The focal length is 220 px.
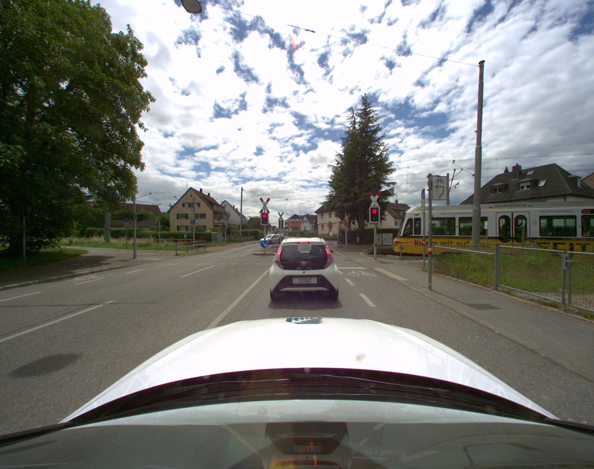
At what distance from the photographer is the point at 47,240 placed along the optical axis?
1308 centimetres

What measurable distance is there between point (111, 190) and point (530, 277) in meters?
20.5

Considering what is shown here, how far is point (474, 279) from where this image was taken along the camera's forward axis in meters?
6.48

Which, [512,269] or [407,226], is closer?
[512,269]

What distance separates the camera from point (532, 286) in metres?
5.68

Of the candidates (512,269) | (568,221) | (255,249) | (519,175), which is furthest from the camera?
(519,175)

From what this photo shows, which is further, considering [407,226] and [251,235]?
[251,235]

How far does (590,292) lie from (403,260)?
750 cm

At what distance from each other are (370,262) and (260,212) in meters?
9.21

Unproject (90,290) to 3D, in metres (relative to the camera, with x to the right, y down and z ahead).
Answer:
(-6.07, 1.64, 6.41)

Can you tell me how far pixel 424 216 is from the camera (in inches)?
598

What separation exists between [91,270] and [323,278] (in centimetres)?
1067

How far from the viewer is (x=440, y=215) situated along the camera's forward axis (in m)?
14.9

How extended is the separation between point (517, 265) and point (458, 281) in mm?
2980

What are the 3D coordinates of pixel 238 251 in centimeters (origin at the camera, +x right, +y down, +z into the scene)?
(-593, 172, 2092)

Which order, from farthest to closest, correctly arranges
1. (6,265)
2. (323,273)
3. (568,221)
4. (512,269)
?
(568,221), (6,265), (512,269), (323,273)

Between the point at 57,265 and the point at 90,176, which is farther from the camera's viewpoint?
the point at 57,265

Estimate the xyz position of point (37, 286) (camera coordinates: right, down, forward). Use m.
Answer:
(-8.59, 1.71, 7.24)

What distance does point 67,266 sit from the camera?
10.6 m

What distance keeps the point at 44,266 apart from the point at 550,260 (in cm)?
2109

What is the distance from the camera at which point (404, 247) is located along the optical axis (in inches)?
619

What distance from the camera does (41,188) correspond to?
928 cm

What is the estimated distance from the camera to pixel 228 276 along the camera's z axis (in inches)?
324
